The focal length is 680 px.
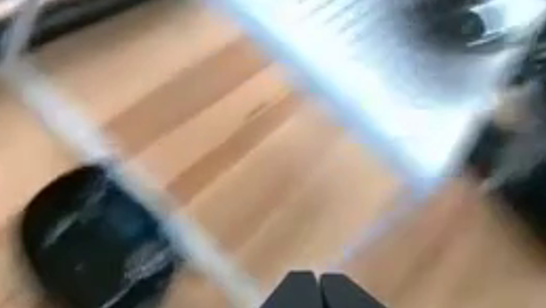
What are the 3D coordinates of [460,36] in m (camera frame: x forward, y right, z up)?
(0.392, 0.106, 0.066)

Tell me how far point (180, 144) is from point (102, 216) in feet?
0.351

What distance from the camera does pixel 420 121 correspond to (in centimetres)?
33.2

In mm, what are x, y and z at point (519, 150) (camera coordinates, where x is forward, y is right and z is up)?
(653, 234, 2)

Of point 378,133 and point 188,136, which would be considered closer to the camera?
point 378,133

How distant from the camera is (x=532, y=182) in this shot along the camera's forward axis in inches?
24.92

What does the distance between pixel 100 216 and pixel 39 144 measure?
0.067 meters

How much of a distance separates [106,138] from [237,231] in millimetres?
102

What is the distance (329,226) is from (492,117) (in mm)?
290

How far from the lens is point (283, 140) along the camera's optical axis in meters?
0.527

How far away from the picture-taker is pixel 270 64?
1.905 feet

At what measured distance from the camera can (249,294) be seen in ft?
1.361

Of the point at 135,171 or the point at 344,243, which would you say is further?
the point at 344,243

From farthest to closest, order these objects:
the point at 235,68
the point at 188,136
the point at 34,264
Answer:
the point at 235,68 → the point at 188,136 → the point at 34,264

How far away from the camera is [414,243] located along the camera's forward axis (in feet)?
1.745

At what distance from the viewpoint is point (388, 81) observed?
0.341 m

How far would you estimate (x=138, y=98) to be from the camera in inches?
18.50

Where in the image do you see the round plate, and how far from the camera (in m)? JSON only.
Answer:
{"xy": [98, 247], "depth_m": 0.358}
